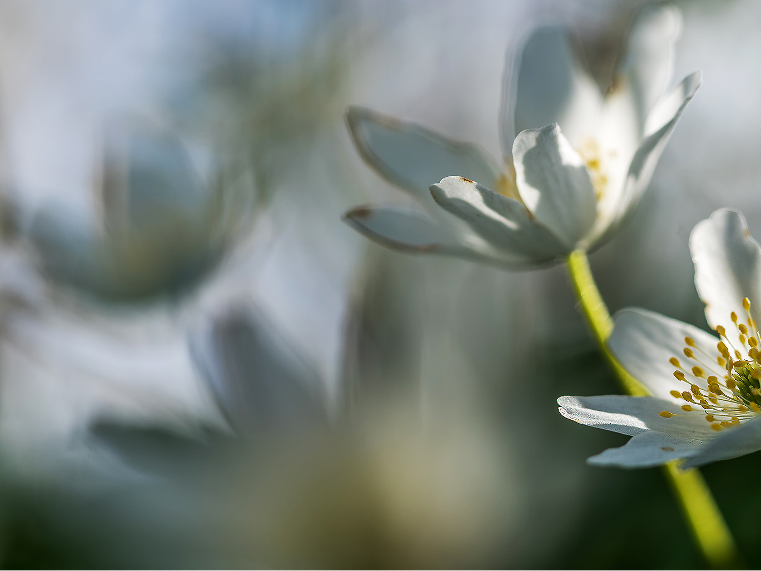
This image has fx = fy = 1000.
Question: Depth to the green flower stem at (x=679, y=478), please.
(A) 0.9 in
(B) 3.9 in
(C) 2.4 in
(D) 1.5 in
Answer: (B)

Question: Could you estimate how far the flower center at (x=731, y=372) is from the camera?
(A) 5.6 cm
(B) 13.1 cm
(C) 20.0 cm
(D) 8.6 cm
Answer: (D)

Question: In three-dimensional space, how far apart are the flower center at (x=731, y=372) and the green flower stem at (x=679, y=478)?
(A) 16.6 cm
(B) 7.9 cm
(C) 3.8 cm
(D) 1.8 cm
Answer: (D)

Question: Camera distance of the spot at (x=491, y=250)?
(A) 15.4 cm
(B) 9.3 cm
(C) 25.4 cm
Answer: (B)

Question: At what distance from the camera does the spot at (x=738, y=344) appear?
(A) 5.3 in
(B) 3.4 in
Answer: (B)

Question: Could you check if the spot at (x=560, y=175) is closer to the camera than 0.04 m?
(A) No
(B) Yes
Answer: (A)

